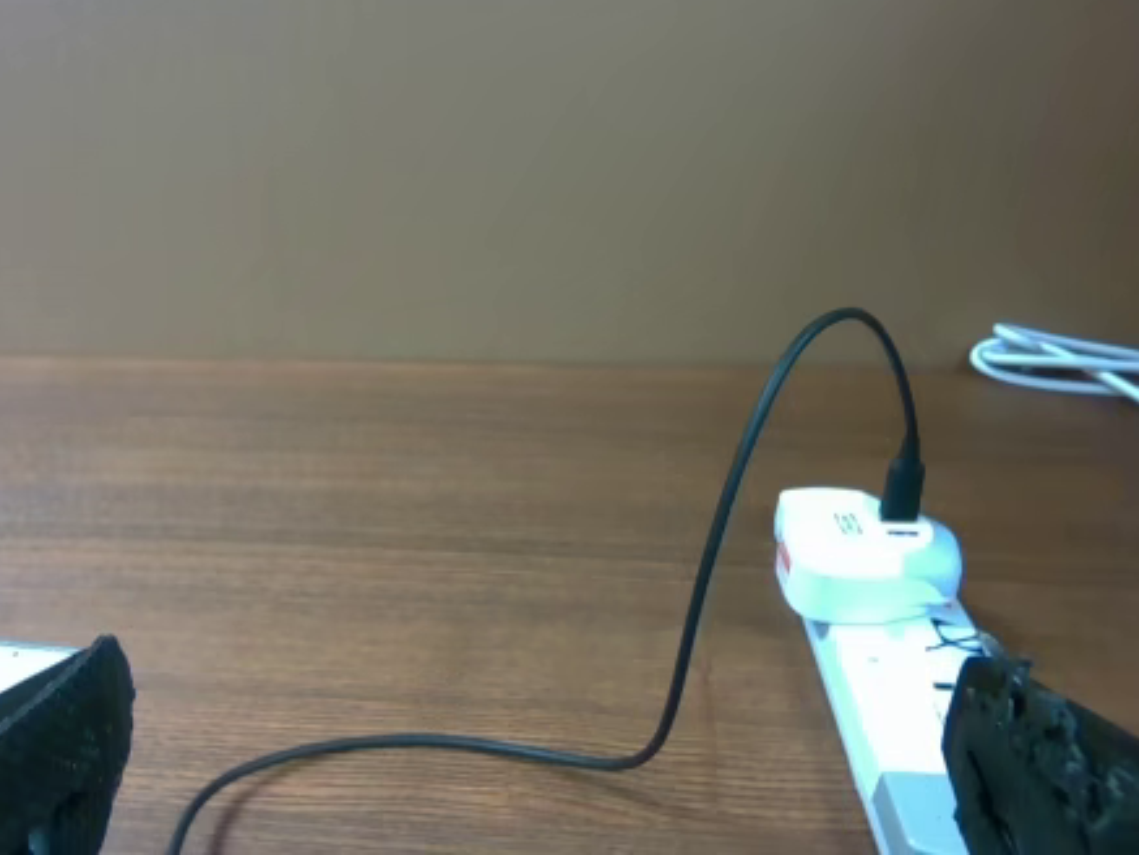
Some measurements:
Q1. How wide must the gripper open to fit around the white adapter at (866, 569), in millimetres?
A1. 71 mm

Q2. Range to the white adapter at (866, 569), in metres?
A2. 0.337 m

